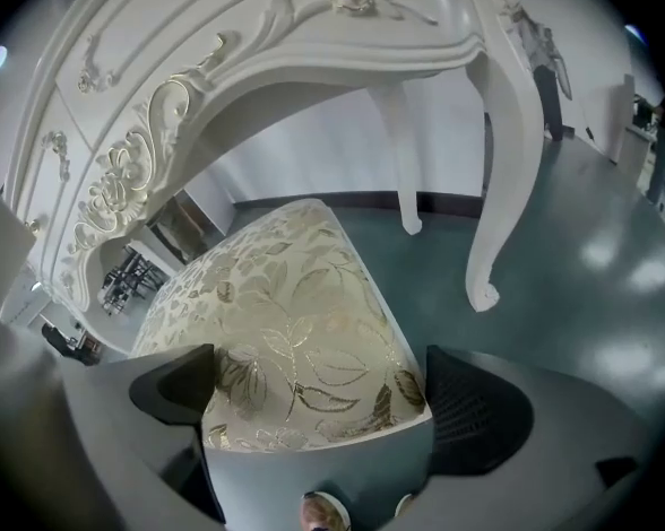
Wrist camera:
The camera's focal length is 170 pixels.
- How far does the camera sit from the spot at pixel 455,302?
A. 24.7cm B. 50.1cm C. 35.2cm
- B
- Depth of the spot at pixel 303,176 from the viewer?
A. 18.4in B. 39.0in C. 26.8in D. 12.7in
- B
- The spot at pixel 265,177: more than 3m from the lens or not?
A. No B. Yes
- A
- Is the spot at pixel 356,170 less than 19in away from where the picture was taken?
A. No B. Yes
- A
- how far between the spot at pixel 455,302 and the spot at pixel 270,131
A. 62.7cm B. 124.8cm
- B
